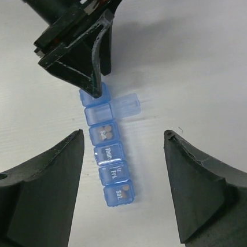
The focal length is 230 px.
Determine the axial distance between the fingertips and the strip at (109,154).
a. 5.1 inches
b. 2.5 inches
b
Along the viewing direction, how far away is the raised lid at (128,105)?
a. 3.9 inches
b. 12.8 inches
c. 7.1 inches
b
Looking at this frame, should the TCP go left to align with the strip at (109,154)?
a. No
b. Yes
b
